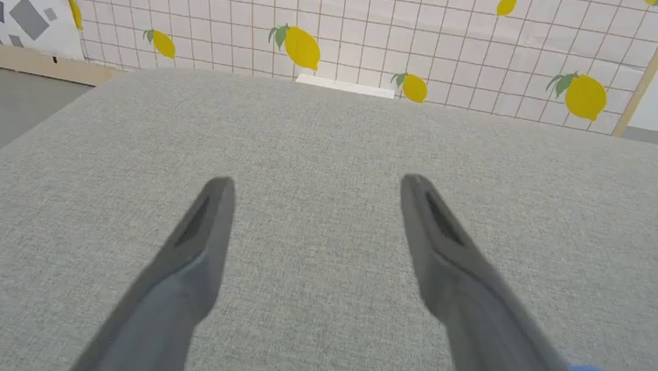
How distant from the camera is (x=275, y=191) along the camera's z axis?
0.910 feet

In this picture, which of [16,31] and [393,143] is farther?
[16,31]

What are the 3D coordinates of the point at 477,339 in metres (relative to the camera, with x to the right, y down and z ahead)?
(0.023, 0.024, 0.070)

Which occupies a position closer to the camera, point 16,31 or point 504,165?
point 504,165

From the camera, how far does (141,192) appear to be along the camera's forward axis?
0.269 m

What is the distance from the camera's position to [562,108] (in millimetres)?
887

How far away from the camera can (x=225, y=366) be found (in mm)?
188

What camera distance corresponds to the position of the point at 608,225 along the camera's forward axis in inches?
11.12

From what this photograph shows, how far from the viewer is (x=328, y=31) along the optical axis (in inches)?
34.27

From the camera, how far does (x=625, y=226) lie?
283 mm

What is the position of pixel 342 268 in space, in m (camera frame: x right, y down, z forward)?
(0.007, 0.044, 0.233)

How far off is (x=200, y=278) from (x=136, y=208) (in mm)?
201

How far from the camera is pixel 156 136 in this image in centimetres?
32.4

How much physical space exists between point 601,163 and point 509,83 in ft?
1.871

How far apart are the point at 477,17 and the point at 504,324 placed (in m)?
0.850

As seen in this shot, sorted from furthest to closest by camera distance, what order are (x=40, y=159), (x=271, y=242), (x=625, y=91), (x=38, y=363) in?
(x=625, y=91) > (x=40, y=159) > (x=271, y=242) > (x=38, y=363)

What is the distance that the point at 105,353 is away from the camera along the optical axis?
0.198 feet

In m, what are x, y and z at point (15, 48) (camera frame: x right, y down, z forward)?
(-0.816, -0.356, 1.025)

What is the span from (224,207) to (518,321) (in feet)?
0.203

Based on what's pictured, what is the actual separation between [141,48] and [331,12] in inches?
18.42

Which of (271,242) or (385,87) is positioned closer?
(271,242)

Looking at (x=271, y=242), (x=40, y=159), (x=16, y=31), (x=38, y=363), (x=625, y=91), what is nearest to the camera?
(x=38, y=363)

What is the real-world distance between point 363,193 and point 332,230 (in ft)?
0.136
